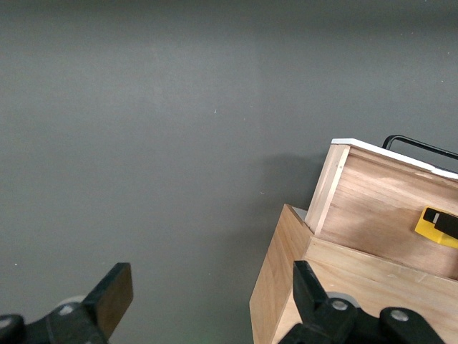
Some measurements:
wrist-cam fingertip alignment to the black bar handle: Right by 11 inches; up by 3 inches
forward reach from the gripper tips to the black bar handle: 12 inches
